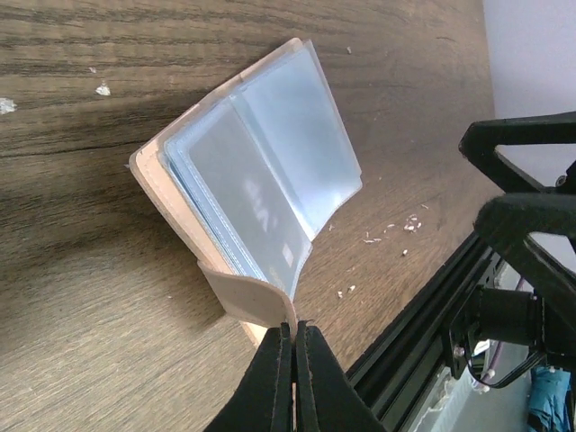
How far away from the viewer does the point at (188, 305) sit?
16.1cm

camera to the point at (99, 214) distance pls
13.5cm

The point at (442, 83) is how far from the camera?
41.4cm

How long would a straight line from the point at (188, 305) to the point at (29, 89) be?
10.3cm

